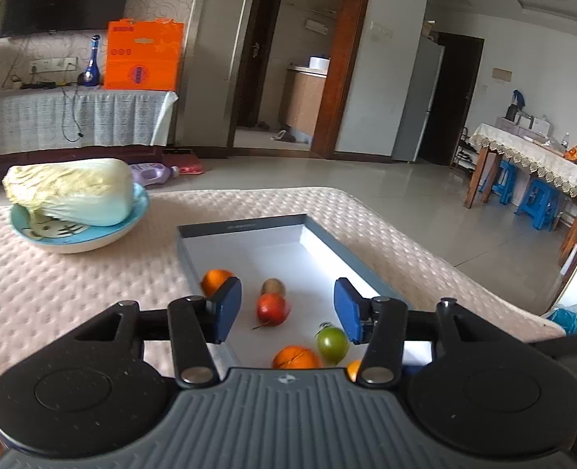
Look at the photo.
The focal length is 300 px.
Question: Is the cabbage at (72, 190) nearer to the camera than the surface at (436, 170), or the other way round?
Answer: cabbage at (72, 190)

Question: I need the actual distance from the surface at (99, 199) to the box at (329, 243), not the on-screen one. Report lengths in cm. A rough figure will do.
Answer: 28

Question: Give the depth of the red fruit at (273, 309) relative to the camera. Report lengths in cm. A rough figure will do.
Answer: 26

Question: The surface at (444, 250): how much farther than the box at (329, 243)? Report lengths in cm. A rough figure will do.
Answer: 129

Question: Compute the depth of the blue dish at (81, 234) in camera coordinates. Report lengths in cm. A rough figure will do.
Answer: 31

